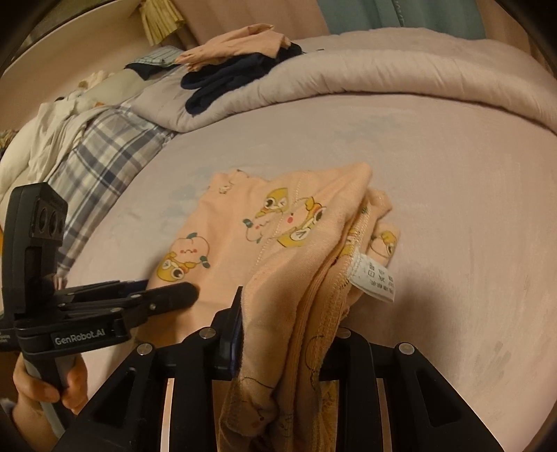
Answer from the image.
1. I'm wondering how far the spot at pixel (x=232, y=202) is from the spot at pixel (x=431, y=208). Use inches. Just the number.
7.0
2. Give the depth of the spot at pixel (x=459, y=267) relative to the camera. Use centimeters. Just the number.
10.2
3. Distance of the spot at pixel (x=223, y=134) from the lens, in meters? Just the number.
0.404
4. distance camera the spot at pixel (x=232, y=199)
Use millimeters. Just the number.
205
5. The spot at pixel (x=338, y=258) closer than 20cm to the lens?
yes
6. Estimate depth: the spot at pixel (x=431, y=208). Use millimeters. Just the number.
133
